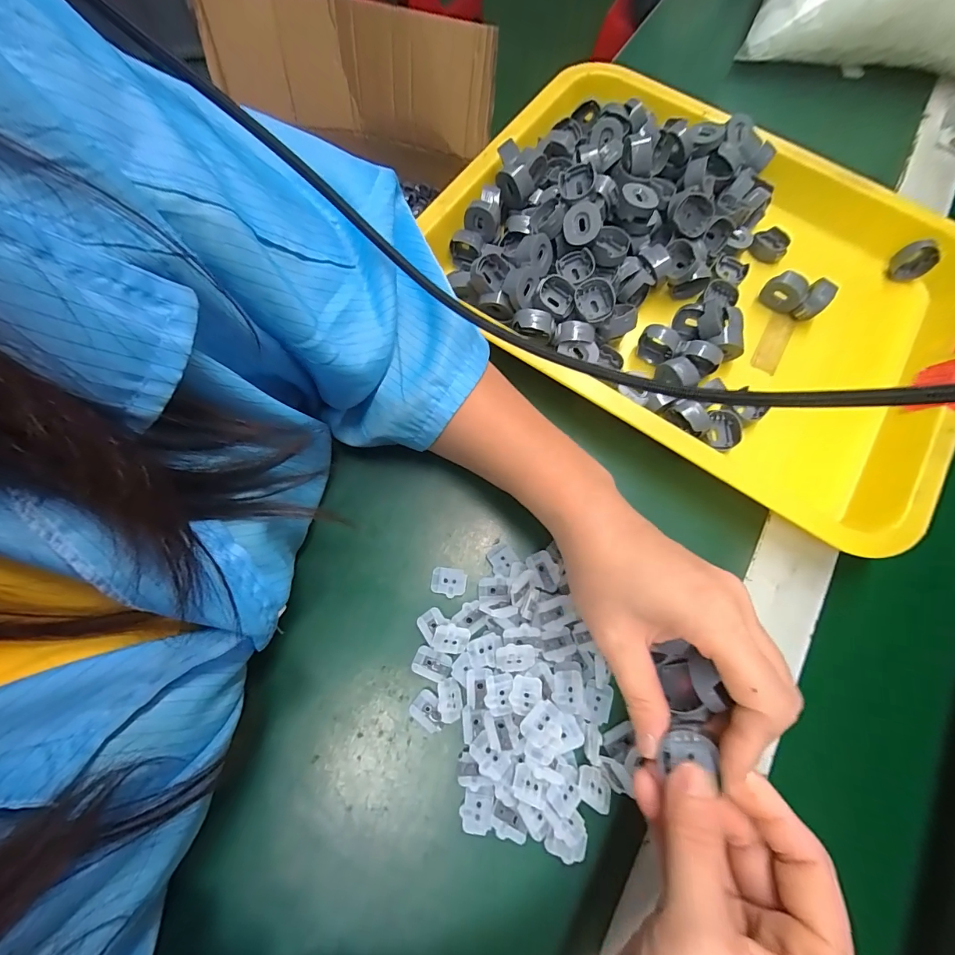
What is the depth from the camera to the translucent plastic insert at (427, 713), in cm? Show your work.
Edge pixels: (427, 688), (427, 731)
Actual size parallel to the image plane ~ 2.4 cm
Apparent size = 731 - 688 = 43 px
Focal length ~ 410 px
Depth = focal length * actual size / apparent size = 410 * 2.4 / 43 = 22.9 cm
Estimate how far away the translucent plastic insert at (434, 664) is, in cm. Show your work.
Edge pixels: (414, 657), (451, 673)
Actual size parallel to the image plane ~ 2.3 cm
Apparent size = sqrt((451 - 414)**2 + (673 - 657)**2) = 40 px
Depth = focal length * actual size / apparent size = 410 * 2.3 / 40 = 23.6 cm
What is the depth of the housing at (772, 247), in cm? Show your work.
Edge pixels: (777, 227), (762, 263)
Actual size parallel to the image plane ~ 3.2 cm
Apparent size = sqrt((777 - 762)**2 + (263 - 227)**2) = 39 px
Depth = focal length * actual size / apparent size = 410 * 3.2 / 39 = 33.6 cm
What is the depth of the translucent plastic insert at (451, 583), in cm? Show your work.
Edge pixels: (430, 583), (466, 583)
Actual size parallel to the image plane ~ 2.2 cm
Apparent size = 466 - 430 = 36 px
Depth = focal length * actual size / apparent size = 410 * 2.2 / 36 = 25.1 cm
